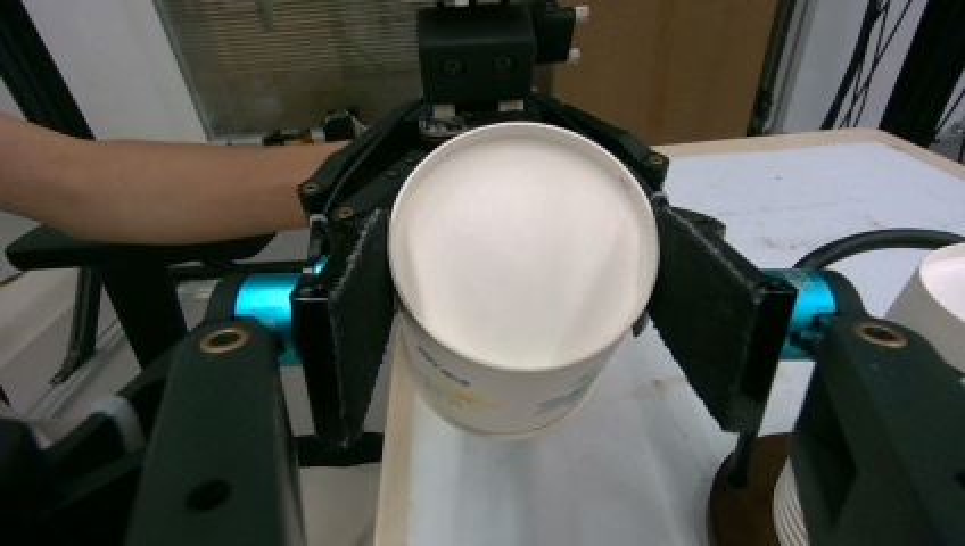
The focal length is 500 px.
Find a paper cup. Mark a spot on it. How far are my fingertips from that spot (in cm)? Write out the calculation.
Where the fingertips would meet: pixel (520, 301), depth ≈ 11.2 cm
Paper cup: pixel (524, 226), depth ≈ 10.7 cm
Forward = object depth − fingertip depth = 10.7 − 11.2 = -0.5 cm
Right of the fingertips ≈ 0.0 cm
Down from the fingertips ≈ -1.6 cm
Straight-line distance = √(forward² + right² + down²) = √((-0.5)² + 0.0² + (-1.6)²) = 1.7 cm
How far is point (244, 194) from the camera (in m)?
0.35
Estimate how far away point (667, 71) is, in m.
1.81
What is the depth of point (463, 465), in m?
0.25
